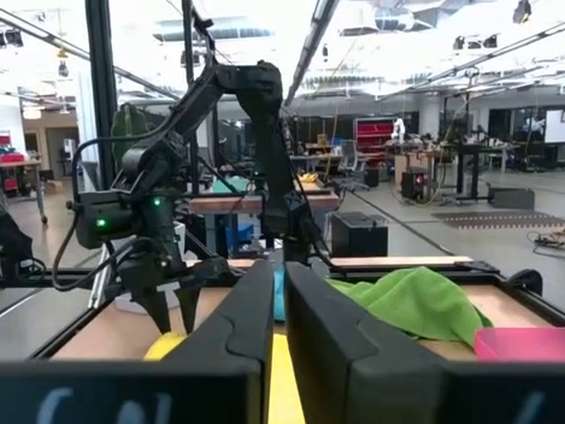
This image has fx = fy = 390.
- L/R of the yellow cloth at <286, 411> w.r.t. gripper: right
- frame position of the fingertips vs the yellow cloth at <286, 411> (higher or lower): higher
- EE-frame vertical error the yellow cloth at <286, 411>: down: 10.6 inches
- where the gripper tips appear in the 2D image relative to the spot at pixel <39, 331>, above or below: above
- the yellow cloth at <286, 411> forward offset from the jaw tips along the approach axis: 8.2 inches
